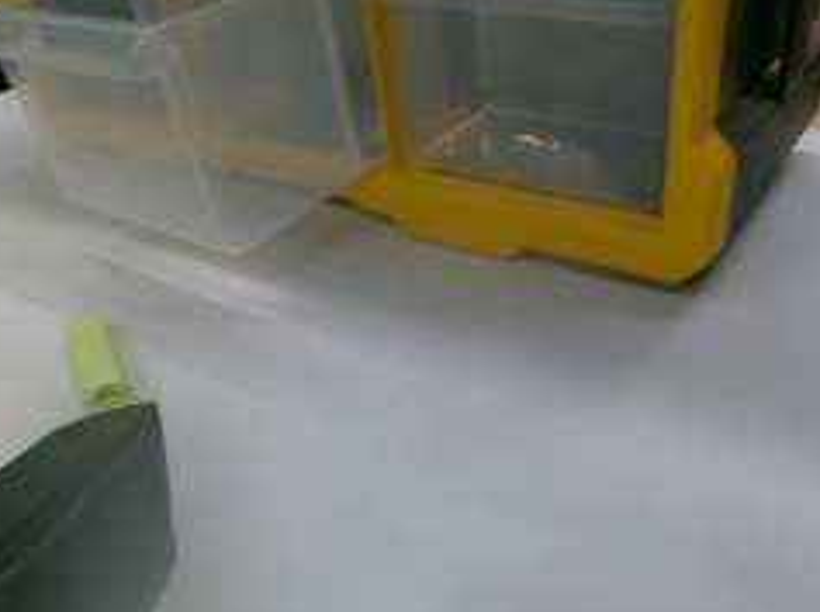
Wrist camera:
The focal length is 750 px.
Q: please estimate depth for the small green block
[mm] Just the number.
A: 244
